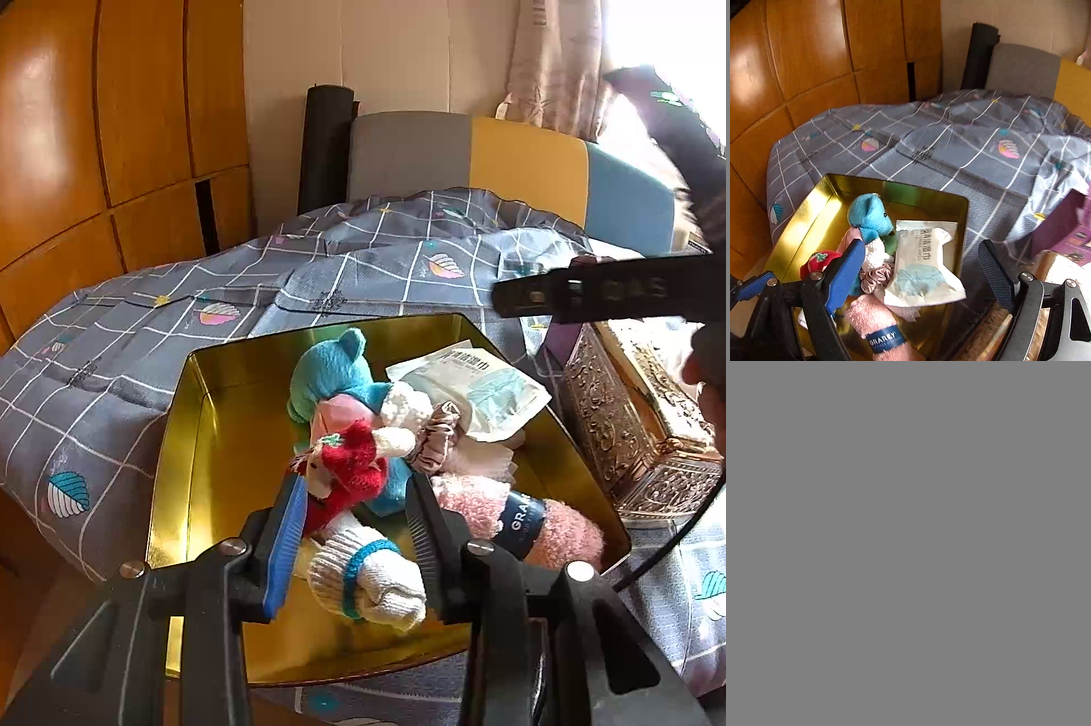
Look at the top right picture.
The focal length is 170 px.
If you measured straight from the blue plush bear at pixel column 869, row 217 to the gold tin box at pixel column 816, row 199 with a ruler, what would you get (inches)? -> 6.1 inches
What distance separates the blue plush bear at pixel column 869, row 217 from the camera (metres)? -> Approximately 0.220 metres.
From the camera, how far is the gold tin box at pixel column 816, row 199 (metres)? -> Maybe 0.299 metres.
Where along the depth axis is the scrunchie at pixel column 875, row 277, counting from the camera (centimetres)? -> Depth: 16.2 centimetres.
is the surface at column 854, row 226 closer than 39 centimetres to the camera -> Yes
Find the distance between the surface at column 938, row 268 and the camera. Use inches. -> The depth is 6.1 inches.
